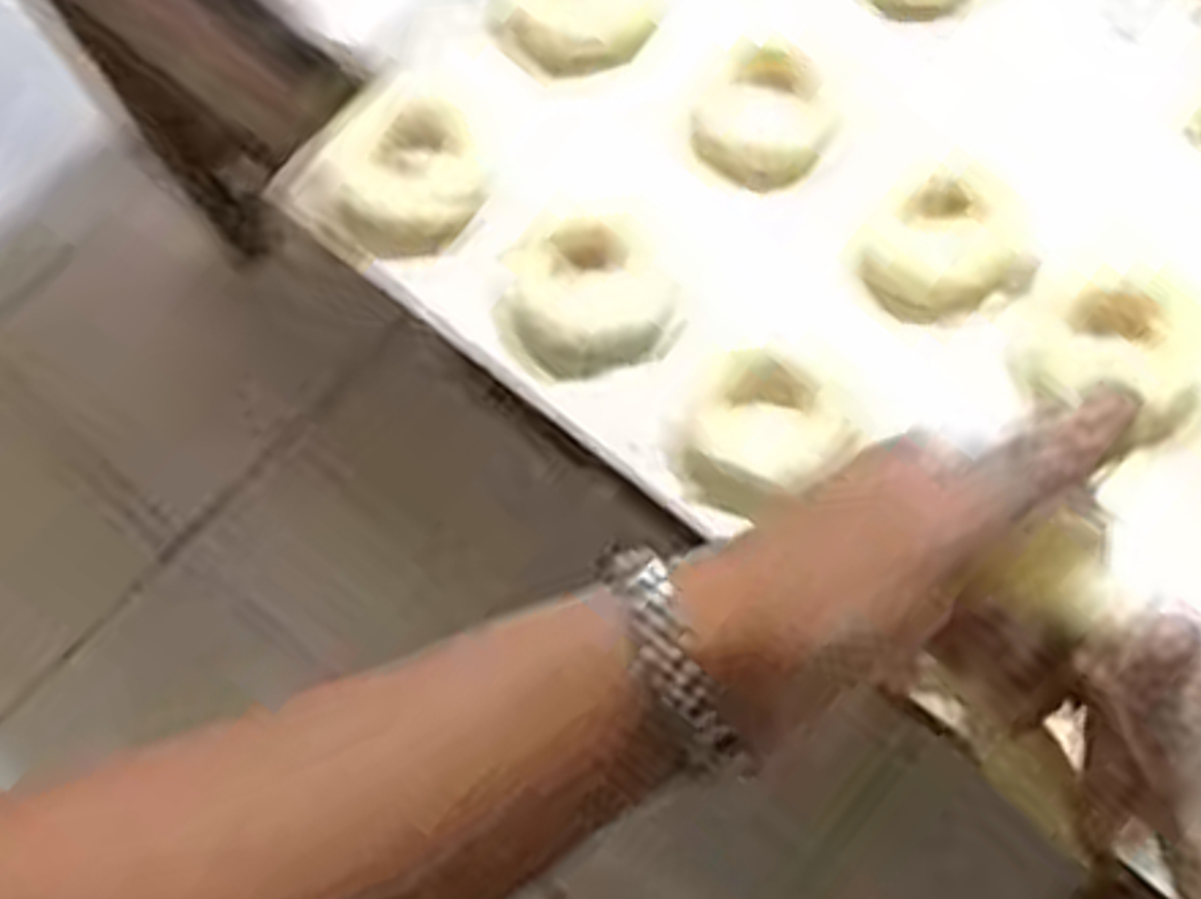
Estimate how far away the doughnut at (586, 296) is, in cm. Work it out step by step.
Edges: (496, 302), (677, 302)
Actual span: about 7.7 cm
Span in the image = 677 - 496 = 181 px
Focal length: about 1830 px
Depth = focal length * actual span / span in the image = 1830 * 7.7 / 181 = 77.9 cm
